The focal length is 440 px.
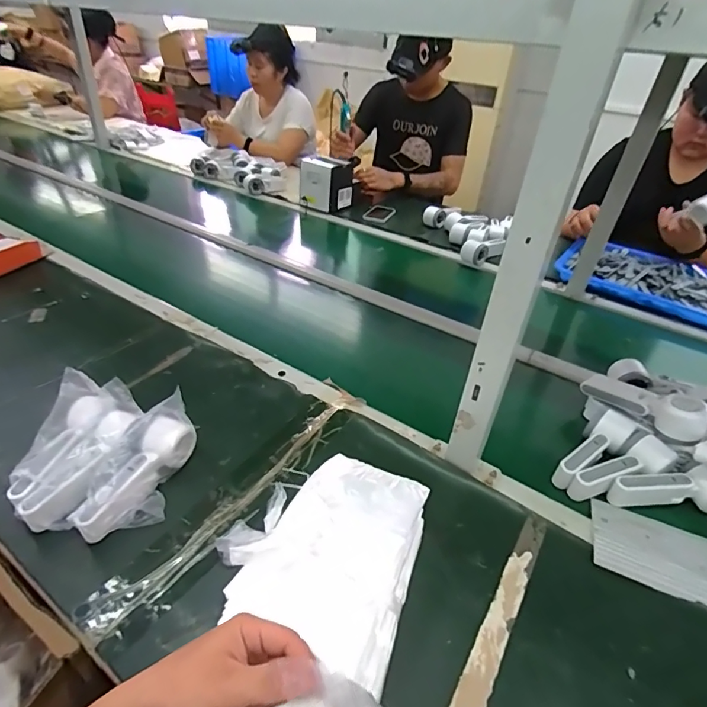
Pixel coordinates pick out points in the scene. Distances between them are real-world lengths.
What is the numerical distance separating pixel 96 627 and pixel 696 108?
5.569 ft

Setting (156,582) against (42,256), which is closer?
(156,582)

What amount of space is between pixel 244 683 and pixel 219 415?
426mm

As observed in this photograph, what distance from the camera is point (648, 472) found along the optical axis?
1.934 feet

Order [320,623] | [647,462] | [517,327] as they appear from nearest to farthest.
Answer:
[320,623] < [517,327] < [647,462]

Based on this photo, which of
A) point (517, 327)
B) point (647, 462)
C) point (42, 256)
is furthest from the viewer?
point (42, 256)

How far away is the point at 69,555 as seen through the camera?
1.605 ft

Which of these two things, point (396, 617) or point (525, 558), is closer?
point (396, 617)

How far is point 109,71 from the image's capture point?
2.255 m

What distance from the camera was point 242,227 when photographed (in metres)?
1.766

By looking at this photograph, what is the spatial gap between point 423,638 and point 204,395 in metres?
0.458

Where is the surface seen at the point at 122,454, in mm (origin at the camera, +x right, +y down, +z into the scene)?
(-274, 120, 522)

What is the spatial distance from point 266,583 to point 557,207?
0.444m

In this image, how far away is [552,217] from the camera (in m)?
0.399

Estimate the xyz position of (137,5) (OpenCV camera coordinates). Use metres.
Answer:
(-0.324, -0.522, 0.660)

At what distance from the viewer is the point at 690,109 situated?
3.980ft

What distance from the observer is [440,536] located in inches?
20.78

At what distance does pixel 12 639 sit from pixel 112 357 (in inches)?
20.12

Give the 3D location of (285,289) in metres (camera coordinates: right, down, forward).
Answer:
(-0.424, -0.398, 2.728)

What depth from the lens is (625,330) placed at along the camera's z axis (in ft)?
3.705

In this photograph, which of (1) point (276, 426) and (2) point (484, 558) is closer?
(2) point (484, 558)

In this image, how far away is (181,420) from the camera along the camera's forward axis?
57.8cm

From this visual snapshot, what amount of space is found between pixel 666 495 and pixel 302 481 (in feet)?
1.572
